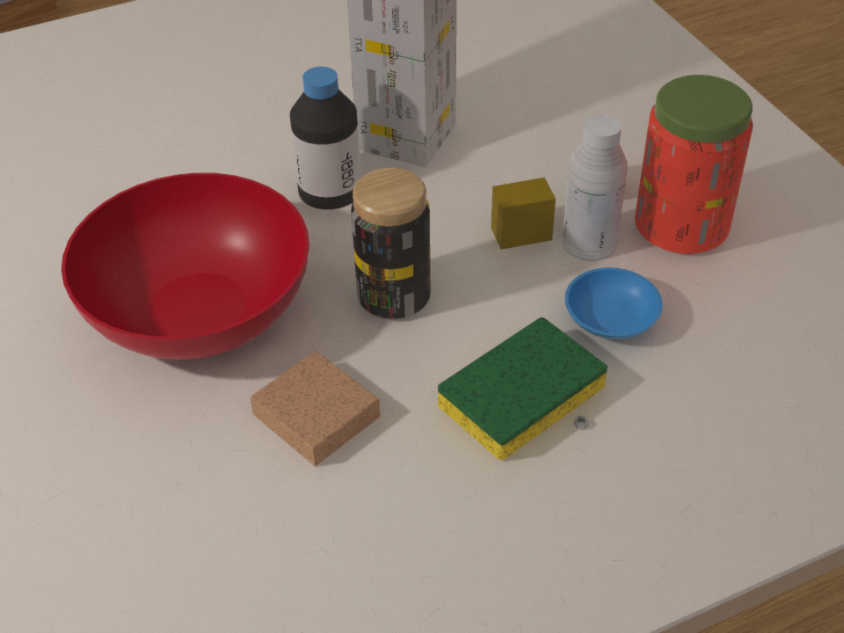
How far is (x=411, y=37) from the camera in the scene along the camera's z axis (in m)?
1.05

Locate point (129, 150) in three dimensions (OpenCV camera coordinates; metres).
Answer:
(-0.283, -0.160, 1.172)

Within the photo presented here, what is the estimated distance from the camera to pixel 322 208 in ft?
3.63

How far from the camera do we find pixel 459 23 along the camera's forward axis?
132.2 cm

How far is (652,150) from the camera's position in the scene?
1005 mm

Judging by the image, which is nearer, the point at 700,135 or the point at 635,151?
the point at 700,135

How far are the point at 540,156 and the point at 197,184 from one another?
0.33 meters

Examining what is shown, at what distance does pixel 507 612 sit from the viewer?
2.670 feet

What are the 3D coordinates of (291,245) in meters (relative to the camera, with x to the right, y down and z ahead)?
(-0.109, -0.059, 1.016)

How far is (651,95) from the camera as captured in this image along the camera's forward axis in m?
1.22

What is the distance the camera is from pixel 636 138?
1175 millimetres

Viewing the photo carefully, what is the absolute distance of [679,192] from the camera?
1.01 m

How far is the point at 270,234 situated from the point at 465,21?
42.2 cm

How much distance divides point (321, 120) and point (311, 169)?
2.02 inches

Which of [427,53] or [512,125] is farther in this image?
[512,125]

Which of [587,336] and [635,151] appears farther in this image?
[635,151]

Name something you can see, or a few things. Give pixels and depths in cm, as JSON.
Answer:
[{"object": "block", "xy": [522, 213], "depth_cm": 104.2}, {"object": "bowl", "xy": [613, 302], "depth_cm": 101.2}]

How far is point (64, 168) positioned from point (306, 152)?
255 mm
